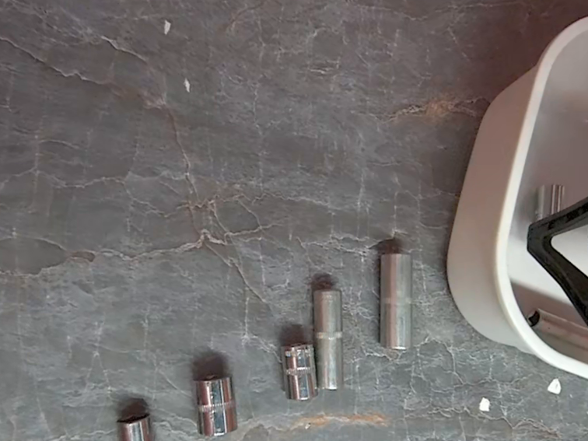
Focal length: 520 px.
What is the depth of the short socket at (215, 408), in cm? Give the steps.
Physical size ≈ 2.6 cm
Opposite edges: (212, 377), (219, 435)
Size in the image = √((219 − 212)² + (435 − 377)²) = 58 px
Depth = focal length × physical size / size in the image = 520 × 2.6 / 58 = 23.3 cm
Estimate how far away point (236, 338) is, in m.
0.270
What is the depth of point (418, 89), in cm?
29.9
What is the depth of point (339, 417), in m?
0.282
